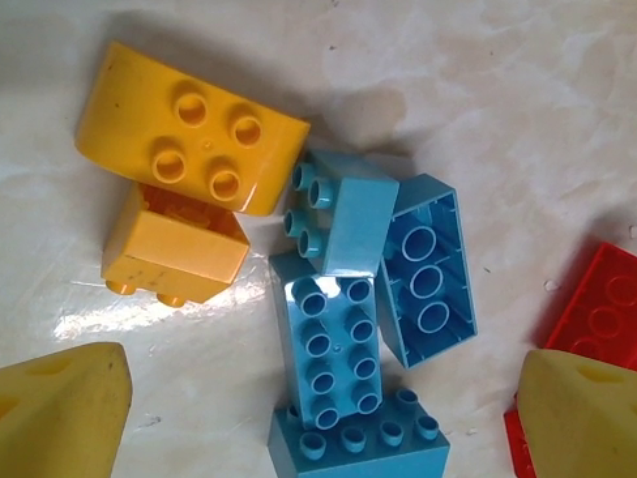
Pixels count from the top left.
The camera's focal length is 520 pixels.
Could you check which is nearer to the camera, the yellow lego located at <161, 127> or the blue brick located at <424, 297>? The yellow lego.
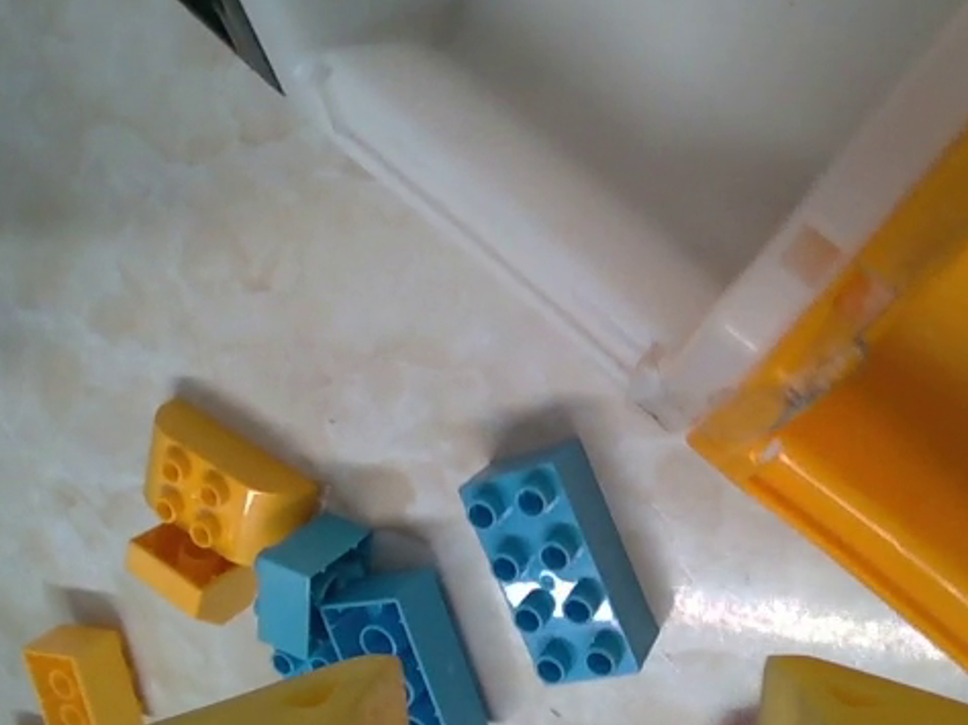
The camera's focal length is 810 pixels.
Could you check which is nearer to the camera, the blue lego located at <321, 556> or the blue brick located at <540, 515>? The blue brick.
